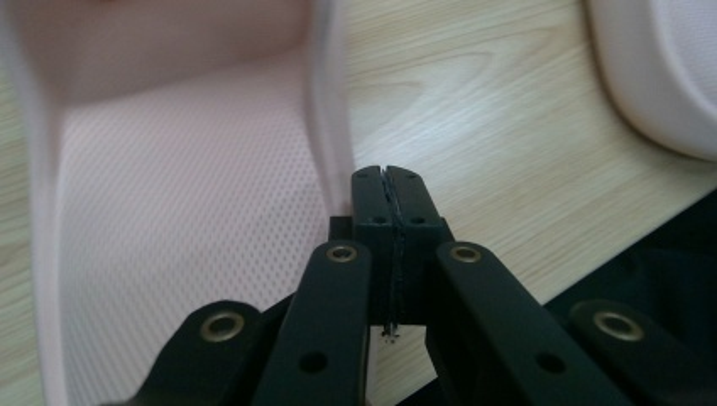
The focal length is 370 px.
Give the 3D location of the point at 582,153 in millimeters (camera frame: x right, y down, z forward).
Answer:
(97, -22, 157)

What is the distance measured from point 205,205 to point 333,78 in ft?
0.238

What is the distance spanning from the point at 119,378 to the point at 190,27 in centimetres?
13.3

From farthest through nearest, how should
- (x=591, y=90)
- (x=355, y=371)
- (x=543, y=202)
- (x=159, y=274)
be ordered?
(x=591, y=90) > (x=543, y=202) > (x=159, y=274) > (x=355, y=371)

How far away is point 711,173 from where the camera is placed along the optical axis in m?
0.163

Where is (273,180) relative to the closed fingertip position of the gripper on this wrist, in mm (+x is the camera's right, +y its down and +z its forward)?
(-36, -4, 29)

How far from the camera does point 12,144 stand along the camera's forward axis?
129mm

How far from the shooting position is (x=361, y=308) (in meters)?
0.062

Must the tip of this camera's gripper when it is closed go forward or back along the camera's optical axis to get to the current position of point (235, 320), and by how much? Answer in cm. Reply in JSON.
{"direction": "back", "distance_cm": 4.5}

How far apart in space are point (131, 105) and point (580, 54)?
0.199 meters

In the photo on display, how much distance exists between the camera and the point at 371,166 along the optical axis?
133 millimetres

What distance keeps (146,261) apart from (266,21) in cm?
10.9

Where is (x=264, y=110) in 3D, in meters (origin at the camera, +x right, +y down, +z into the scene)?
(-0.037, -0.037, 0.145)

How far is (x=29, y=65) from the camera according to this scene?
13.8 cm

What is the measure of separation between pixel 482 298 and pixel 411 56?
0.418ft

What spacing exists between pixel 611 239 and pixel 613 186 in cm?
2.3

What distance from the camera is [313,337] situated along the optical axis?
5.6 centimetres

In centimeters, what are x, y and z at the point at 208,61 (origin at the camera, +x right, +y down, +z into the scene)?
(-6.1, -5.7, 14.8)

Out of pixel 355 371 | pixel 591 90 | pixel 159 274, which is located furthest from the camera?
pixel 591 90

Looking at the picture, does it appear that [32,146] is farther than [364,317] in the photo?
Yes

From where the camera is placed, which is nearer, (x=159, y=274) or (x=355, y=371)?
(x=355, y=371)

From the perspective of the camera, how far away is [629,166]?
0.158 metres

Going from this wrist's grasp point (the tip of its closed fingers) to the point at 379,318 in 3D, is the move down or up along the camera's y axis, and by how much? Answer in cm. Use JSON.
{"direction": "down", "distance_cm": 3.2}

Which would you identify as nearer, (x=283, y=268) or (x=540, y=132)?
(x=283, y=268)

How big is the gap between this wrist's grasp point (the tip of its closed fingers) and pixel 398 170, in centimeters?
1.6

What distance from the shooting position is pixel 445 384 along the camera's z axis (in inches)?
2.94

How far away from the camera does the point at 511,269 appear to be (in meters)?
0.138
